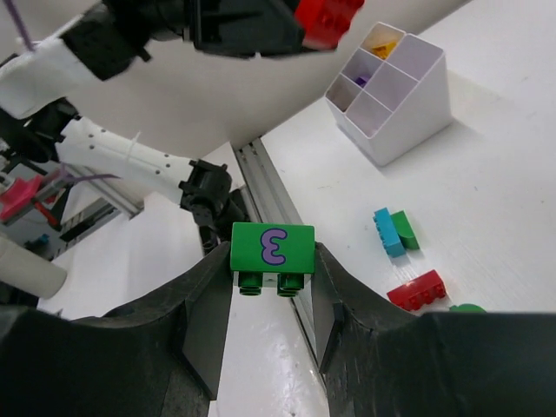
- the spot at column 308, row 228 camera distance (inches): 5.2
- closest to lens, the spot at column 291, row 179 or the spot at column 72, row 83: spot at column 72, row 83
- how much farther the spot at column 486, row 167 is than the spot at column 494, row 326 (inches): 17.7
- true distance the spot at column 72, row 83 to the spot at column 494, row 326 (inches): 18.4
